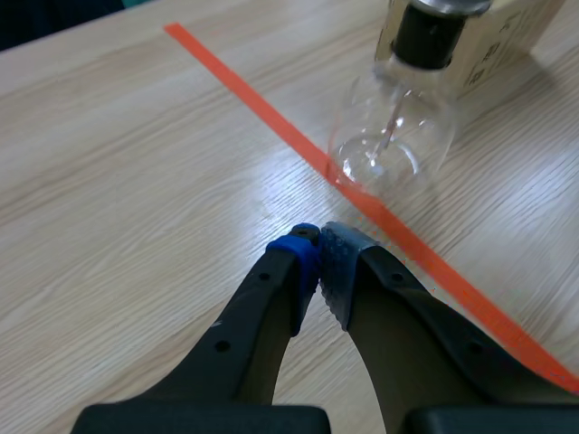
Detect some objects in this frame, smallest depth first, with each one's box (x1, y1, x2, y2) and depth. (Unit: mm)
1. red tape strip: [165, 23, 579, 393], 249 mm
2. clear glass bottle: [328, 0, 489, 199], 254 mm
3. cardboard box: [375, 0, 565, 96], 321 mm

